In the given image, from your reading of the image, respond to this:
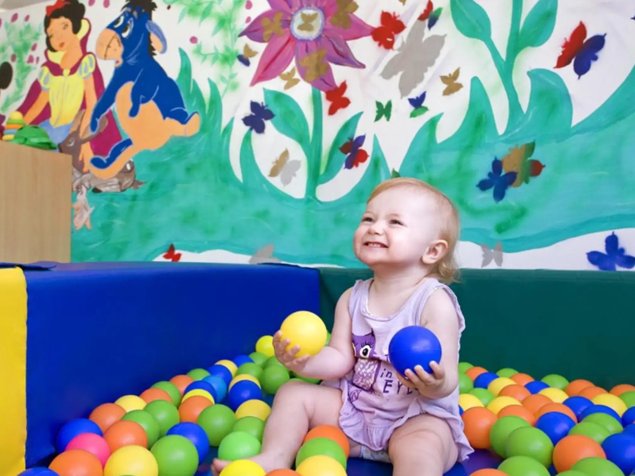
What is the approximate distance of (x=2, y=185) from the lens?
9.33 feet

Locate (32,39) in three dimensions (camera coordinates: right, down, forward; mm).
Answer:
(-1532, -1064, 3291)

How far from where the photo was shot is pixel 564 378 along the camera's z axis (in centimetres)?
170

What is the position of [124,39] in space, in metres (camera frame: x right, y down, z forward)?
(-0.93, -0.96, 2.99)

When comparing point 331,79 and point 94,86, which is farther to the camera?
point 94,86

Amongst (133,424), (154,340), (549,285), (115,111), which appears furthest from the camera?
(115,111)

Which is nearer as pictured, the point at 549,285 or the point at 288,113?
the point at 549,285

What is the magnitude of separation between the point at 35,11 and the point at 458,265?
278cm

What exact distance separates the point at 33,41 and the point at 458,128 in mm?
2370

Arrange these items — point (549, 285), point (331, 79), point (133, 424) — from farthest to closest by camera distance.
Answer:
point (331, 79), point (549, 285), point (133, 424)

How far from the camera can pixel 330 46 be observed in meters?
2.51

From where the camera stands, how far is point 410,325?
117 cm

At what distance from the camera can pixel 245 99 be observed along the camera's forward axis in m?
2.68

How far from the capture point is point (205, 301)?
163 cm

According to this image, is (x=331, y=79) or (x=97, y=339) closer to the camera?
(x=97, y=339)

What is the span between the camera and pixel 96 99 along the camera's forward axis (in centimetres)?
306

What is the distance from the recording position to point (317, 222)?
250cm

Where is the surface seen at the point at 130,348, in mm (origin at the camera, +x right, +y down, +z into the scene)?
(-416, 245, 1360)

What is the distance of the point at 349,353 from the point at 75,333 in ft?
1.78

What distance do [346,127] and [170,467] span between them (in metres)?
1.68

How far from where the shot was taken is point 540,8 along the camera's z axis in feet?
6.95

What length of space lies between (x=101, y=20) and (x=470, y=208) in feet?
6.77

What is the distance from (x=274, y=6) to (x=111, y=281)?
1.76 m
